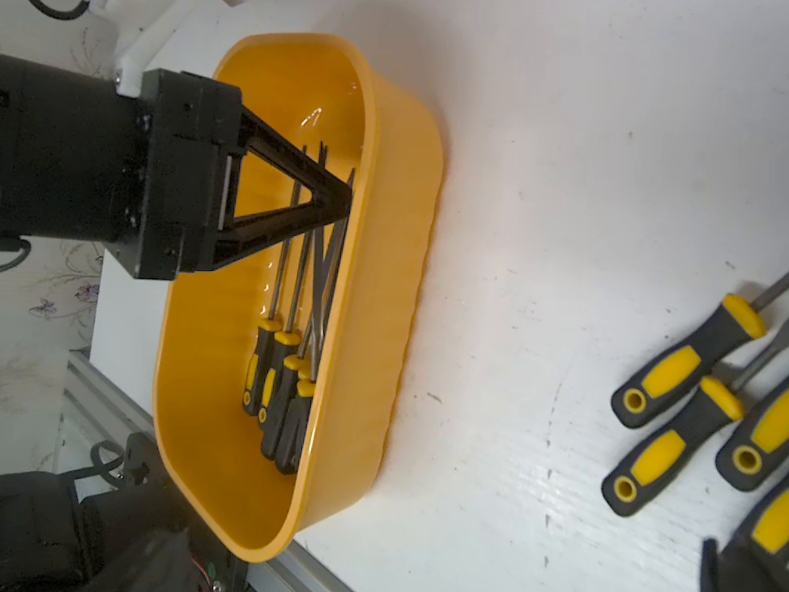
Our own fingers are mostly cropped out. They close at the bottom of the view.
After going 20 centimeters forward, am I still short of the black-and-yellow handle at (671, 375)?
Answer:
No
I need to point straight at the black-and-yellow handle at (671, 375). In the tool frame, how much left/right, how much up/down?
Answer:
The gripper should go 85 millimeters to the right and 38 millimeters down.
